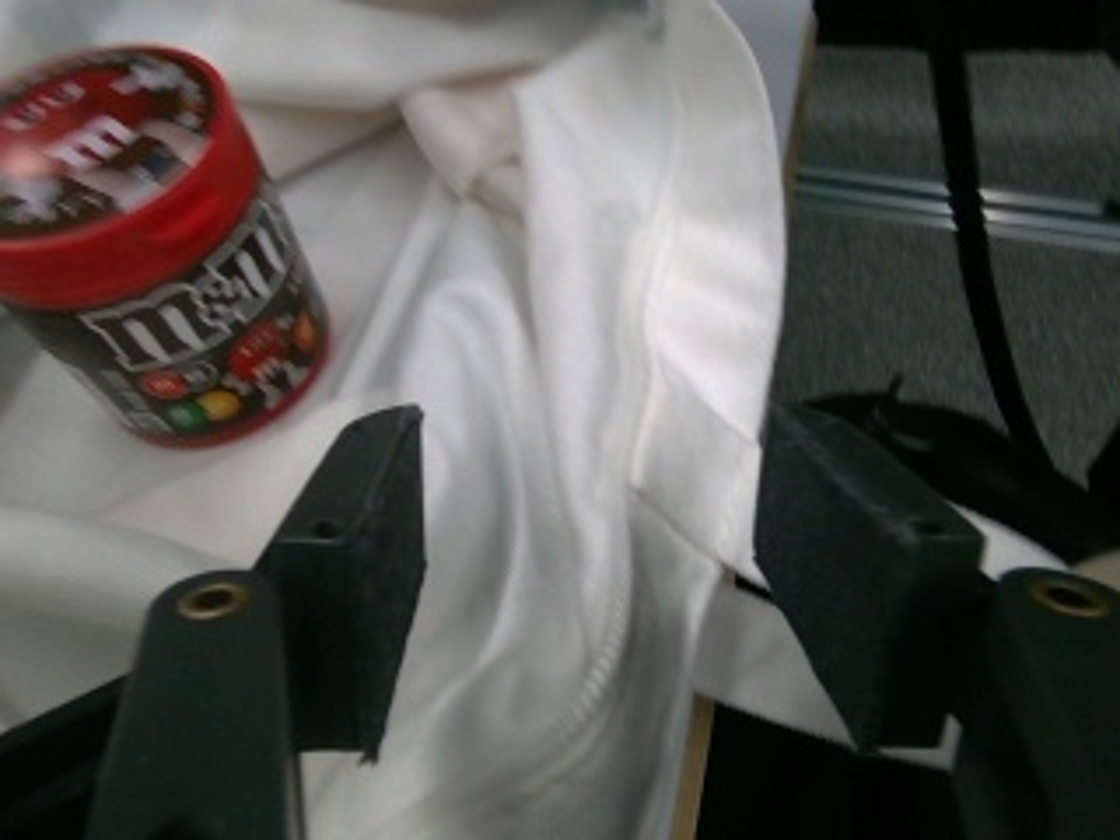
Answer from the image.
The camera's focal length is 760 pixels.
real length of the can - 91 millimetres
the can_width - 60 millimetres
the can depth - 140 millimetres
